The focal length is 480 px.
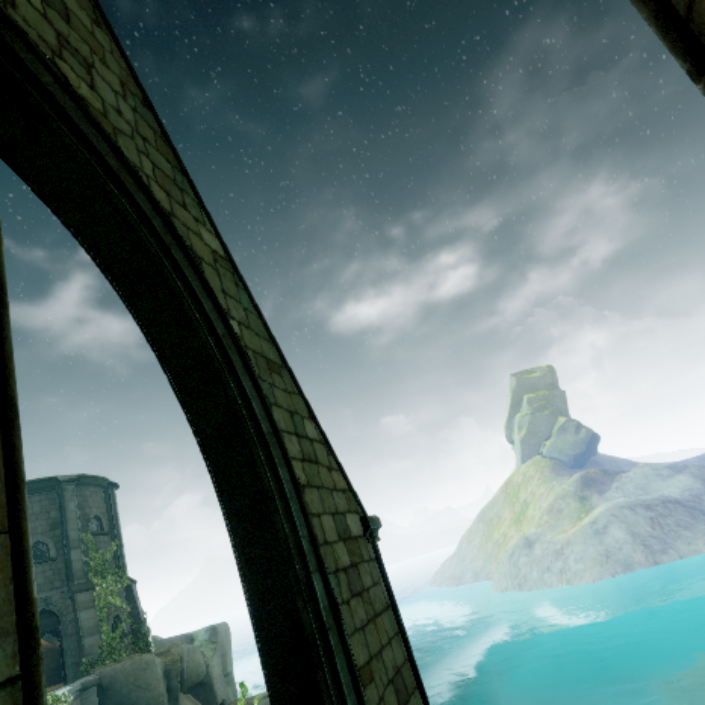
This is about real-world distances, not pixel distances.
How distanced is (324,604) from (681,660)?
33.7m

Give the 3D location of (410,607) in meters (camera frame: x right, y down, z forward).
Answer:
(8.10, 36.31, 66.07)

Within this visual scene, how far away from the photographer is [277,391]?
17.5 ft

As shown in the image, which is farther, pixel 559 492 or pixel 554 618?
pixel 559 492

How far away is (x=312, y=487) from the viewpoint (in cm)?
504

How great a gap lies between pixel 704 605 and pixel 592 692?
863 centimetres

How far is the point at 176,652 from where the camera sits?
22.7m

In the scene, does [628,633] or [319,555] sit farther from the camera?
[628,633]

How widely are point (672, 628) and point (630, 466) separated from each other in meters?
38.4

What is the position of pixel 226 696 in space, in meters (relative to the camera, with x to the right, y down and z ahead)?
(-7.37, 20.05, 25.73)

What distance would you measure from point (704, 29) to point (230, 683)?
33970 millimetres

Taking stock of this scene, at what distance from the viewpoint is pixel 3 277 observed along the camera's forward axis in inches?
91.2

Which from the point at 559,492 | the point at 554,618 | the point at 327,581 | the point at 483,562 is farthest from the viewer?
the point at 483,562

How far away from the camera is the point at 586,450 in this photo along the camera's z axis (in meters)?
64.5

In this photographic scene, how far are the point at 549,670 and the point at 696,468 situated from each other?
26.9 metres

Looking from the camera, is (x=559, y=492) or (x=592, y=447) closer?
(x=559, y=492)

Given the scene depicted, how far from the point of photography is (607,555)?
37239mm

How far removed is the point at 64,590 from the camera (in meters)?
21.2

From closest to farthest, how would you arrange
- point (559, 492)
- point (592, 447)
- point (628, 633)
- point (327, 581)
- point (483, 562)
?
point (327, 581)
point (628, 633)
point (559, 492)
point (483, 562)
point (592, 447)

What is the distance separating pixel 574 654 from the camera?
30446 millimetres

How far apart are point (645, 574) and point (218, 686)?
30.0m

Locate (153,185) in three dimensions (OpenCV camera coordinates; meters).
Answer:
(-1.90, -1.56, 4.63)

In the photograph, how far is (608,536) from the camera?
38.6 m
